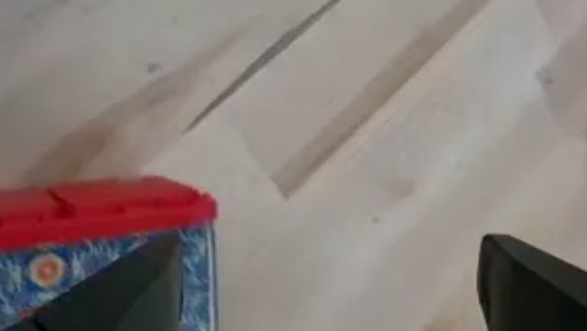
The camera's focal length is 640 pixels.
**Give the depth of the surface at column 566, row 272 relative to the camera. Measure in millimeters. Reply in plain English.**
The distance from the camera to the surface at column 566, row 272 is 90 mm.

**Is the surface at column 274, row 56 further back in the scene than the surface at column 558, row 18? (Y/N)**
N

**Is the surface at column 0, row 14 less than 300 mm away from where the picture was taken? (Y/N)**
Y

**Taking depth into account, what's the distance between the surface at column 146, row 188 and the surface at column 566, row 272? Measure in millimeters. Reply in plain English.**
The surface at column 566, row 272 lies at a distance from the surface at column 146, row 188 of about 121 mm.

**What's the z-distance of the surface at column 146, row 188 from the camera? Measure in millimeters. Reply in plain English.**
The camera sees the surface at column 146, row 188 at a depth of 181 mm.

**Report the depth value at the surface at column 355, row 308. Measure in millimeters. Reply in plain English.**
The surface at column 355, row 308 lies at roughly 253 mm from the camera.

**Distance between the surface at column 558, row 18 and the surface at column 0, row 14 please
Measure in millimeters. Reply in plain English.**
Going straight from the surface at column 558, row 18 to the surface at column 0, row 14 covers 245 mm.

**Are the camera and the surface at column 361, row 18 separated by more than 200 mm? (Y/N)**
Y

